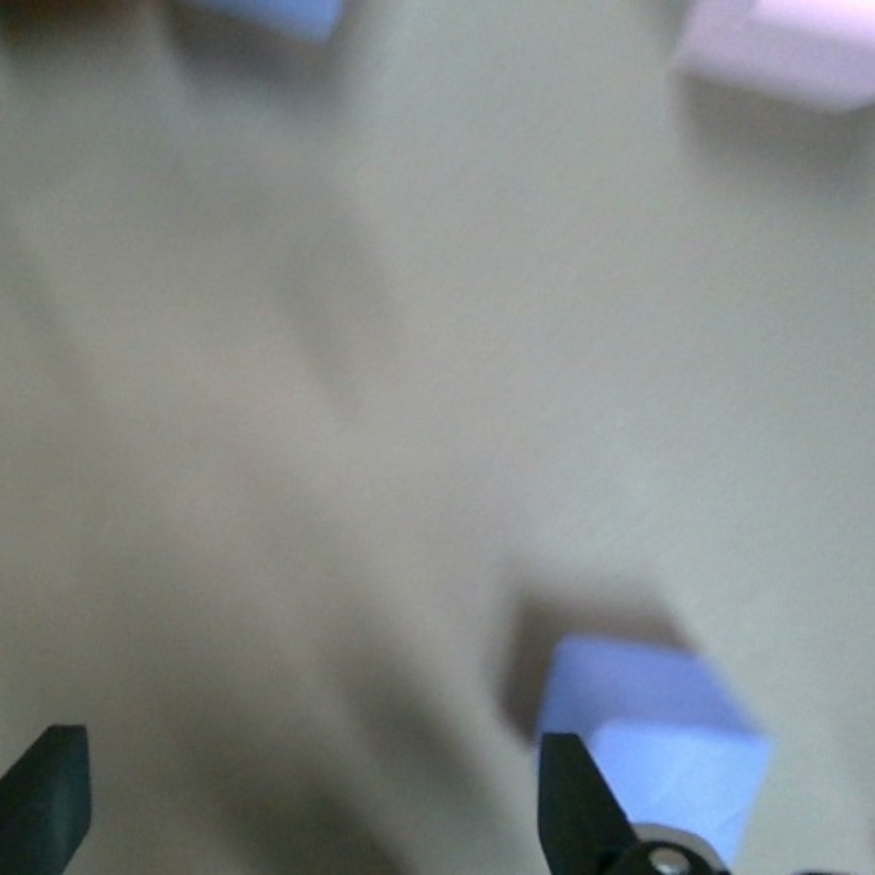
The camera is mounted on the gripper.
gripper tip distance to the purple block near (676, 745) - 150 mm
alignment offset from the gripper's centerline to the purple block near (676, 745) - 115 mm right, 34 mm down
